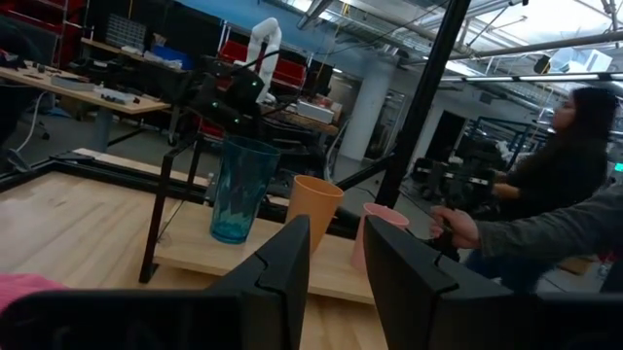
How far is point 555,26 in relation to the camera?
368.3 centimetres

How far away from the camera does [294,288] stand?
0.227 feet

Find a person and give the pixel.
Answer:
(560, 156)

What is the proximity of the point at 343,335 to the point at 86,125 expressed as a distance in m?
4.111

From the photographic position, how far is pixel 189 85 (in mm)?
568

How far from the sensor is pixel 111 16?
379.3 cm

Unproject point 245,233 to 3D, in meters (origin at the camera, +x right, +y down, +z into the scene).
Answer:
(-0.111, 0.090, 0.513)

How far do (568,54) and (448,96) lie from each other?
5.025 feet

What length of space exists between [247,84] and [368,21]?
4988 mm

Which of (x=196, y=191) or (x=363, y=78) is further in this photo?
(x=363, y=78)

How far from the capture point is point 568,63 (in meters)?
4.231

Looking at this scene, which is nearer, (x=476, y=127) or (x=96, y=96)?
(x=96, y=96)

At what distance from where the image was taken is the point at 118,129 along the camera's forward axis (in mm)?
3901

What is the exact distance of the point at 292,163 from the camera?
2.725 feet

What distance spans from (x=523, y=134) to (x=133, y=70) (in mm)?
5193

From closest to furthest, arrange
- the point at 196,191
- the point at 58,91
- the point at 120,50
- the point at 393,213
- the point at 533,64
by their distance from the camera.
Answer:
the point at 393,213, the point at 196,191, the point at 58,91, the point at 120,50, the point at 533,64

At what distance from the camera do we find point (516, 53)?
429.2 centimetres

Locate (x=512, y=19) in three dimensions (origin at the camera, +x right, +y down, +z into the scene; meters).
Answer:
(2.472, -1.972, 3.875)
